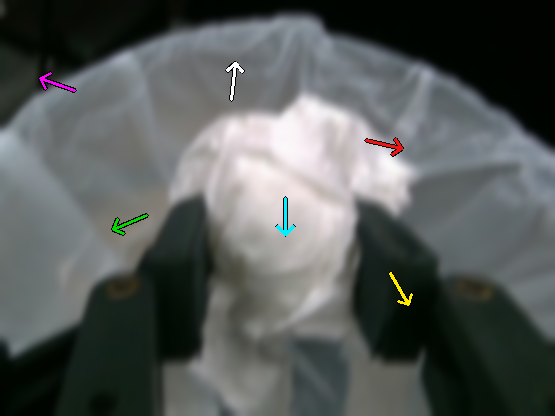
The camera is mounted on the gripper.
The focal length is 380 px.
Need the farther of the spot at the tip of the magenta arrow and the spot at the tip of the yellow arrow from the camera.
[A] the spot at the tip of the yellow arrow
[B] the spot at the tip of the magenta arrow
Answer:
[B] the spot at the tip of the magenta arrow
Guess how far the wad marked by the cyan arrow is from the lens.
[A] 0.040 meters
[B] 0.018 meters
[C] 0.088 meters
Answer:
[C] 0.088 meters
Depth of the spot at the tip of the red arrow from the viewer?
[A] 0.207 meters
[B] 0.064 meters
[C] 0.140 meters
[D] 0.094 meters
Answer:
[A] 0.207 meters
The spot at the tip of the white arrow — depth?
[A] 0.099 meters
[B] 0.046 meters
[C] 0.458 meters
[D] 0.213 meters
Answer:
[D] 0.213 meters
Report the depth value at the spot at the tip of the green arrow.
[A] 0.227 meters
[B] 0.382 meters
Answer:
[A] 0.227 meters
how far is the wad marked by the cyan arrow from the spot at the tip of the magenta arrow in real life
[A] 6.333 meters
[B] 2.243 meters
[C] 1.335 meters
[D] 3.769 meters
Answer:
[C] 1.335 meters
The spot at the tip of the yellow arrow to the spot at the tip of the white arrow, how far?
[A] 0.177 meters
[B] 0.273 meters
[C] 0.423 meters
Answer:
[A] 0.177 meters
